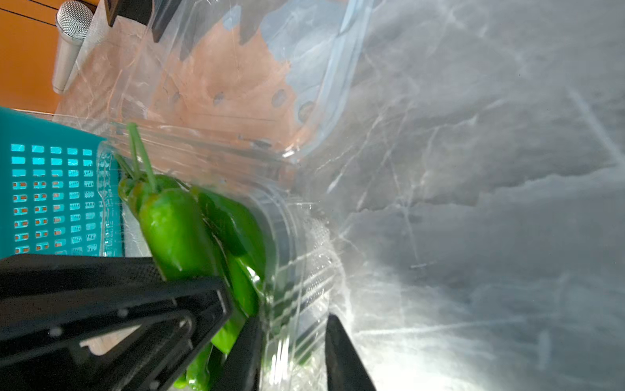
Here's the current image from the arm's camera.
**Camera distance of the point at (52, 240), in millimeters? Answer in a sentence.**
Relative to the camera, the point at (52, 240) sits at a depth of 240 mm.

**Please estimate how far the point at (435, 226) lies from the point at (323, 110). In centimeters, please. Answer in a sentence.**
The segment joining the point at (435, 226) and the point at (323, 110) has a length of 6.9 cm.

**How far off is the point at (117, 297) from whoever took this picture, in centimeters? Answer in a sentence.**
From where the picture was taken, the point at (117, 297) is about 8.1 cm away.

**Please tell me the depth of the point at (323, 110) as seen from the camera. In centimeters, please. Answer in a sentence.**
The distance between the lens and the point at (323, 110) is 13.0 cm.

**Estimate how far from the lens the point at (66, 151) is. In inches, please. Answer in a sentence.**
In this image, the depth of the point at (66, 151) is roughly 9.9 in.

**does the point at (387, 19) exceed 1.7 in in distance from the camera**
yes

